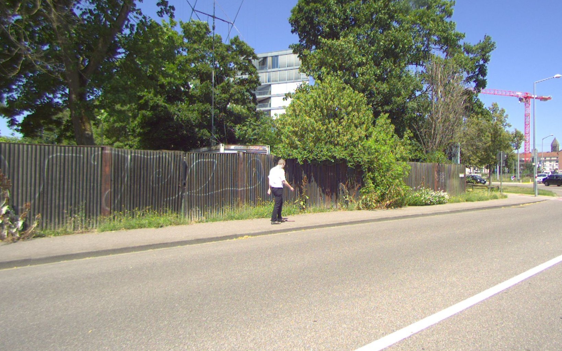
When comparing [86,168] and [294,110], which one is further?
[294,110]

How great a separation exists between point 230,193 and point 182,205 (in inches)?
63.4

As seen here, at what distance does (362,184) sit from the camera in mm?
14668

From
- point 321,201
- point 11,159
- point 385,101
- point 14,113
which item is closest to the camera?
point 11,159

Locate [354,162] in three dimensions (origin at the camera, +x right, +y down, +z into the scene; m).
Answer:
(3.13, -0.55, 14.37)

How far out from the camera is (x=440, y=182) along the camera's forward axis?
61.2 ft

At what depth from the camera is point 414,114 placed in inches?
883

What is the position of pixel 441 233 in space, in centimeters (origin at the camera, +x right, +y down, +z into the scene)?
(406, 139, 853)

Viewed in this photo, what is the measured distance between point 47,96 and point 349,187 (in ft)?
52.3

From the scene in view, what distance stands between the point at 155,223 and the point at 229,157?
309cm

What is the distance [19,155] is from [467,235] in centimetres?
1065

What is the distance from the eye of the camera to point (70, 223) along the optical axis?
8218 millimetres

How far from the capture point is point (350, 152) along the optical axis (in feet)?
46.1

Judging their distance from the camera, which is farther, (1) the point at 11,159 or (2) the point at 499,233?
(2) the point at 499,233

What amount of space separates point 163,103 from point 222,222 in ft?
66.5

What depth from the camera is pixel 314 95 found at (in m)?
16.2

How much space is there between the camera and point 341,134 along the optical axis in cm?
1606

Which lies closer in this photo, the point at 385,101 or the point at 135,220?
the point at 135,220

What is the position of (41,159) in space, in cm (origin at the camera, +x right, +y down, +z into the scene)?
(-565, -37, 798)

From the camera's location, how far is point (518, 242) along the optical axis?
7425 millimetres

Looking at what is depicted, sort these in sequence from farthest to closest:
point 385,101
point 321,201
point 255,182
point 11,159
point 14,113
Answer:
point 385,101, point 14,113, point 321,201, point 255,182, point 11,159

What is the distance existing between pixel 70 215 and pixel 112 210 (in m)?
0.92

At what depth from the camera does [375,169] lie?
14.9 m
